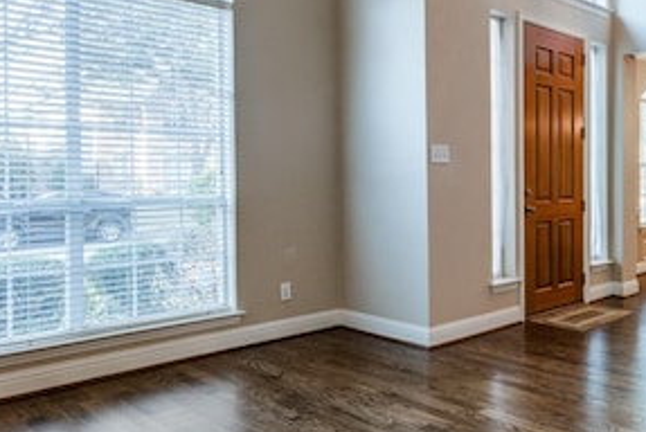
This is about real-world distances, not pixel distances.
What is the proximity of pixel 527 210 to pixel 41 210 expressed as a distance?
3.24 metres

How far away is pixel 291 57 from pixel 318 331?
204 cm

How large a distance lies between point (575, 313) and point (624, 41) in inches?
104

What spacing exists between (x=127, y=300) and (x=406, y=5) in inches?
102

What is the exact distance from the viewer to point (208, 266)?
4461 mm

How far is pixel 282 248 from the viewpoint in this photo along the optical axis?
4.67 meters

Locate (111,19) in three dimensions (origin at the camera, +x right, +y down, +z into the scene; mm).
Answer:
(-1196, -1189, 4059)

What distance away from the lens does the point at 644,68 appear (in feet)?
22.0

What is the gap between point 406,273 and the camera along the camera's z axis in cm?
434

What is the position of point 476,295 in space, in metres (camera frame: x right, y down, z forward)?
(1.14, 0.59, 4.45)

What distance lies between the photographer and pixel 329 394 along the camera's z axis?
3.45 meters

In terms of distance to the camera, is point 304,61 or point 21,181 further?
point 304,61

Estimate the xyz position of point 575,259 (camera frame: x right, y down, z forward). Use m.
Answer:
(2.24, 0.40, 5.16)

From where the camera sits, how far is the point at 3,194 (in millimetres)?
3799

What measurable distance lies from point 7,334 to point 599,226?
4.56 meters

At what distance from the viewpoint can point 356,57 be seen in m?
4.65

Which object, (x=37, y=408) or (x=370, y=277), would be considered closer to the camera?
(x=37, y=408)

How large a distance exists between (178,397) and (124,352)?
0.66 meters

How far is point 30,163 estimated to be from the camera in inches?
152

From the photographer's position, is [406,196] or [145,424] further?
[406,196]

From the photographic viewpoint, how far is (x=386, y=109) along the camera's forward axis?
442 centimetres
